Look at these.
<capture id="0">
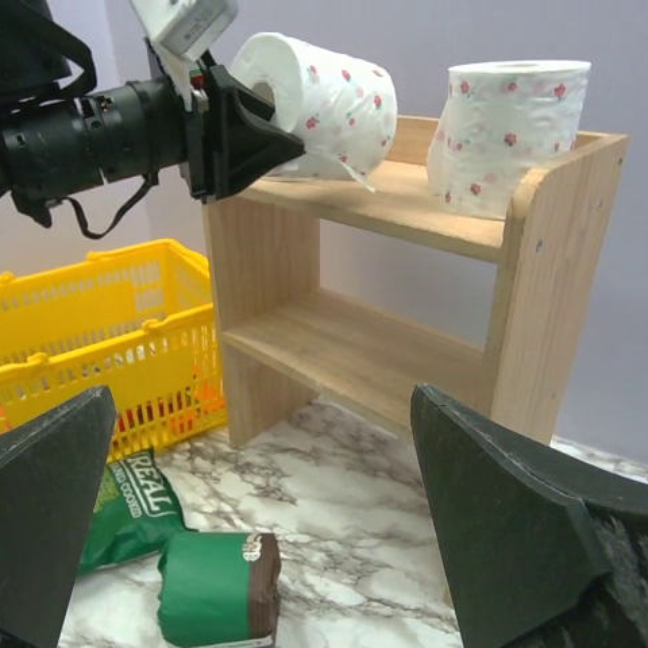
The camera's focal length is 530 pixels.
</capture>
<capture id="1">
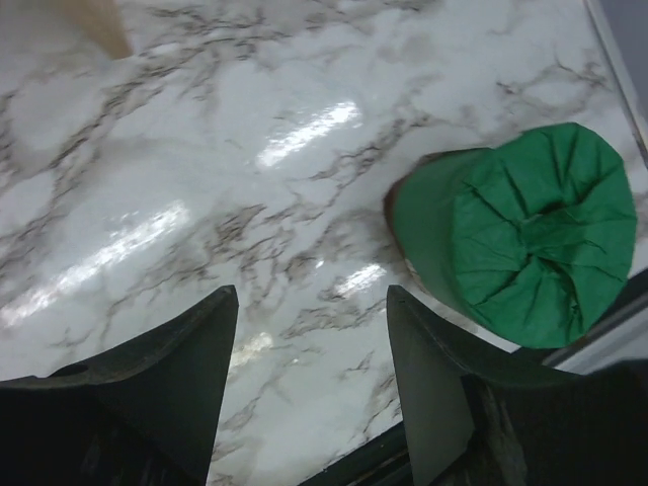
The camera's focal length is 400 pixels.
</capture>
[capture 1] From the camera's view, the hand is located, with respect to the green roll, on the left.
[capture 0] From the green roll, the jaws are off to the right as seen in the photo.
